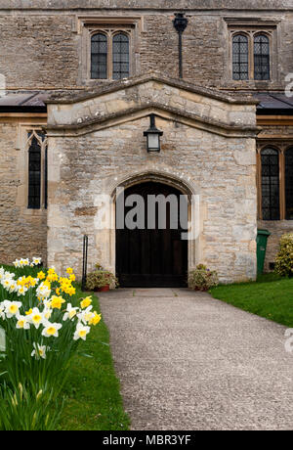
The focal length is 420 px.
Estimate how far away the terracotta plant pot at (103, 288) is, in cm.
1017.2
